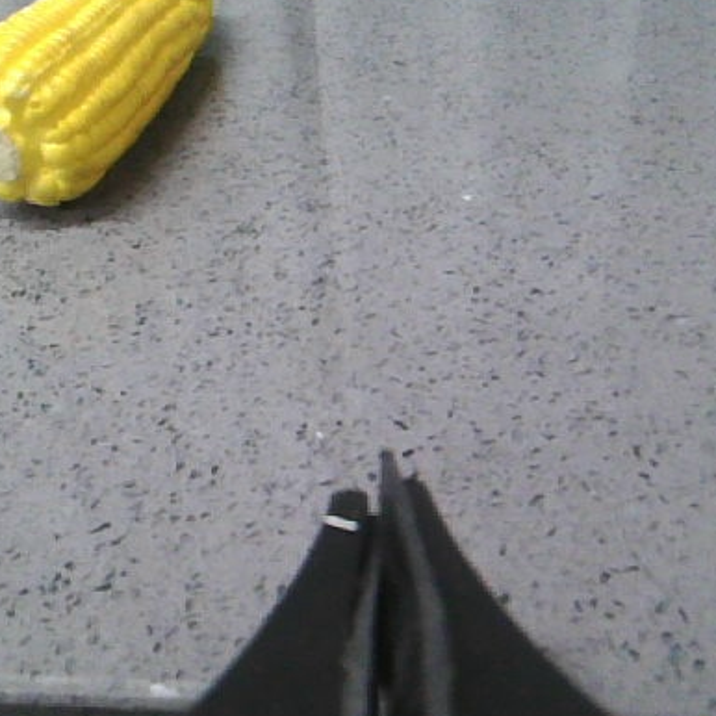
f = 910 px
Depth-wise, along the approach, the corn lies in front of the fingers by 0.170 m.
To center on the corn, the arm must translate left.
In the gripper's camera frame, the direction toward the corn is up.
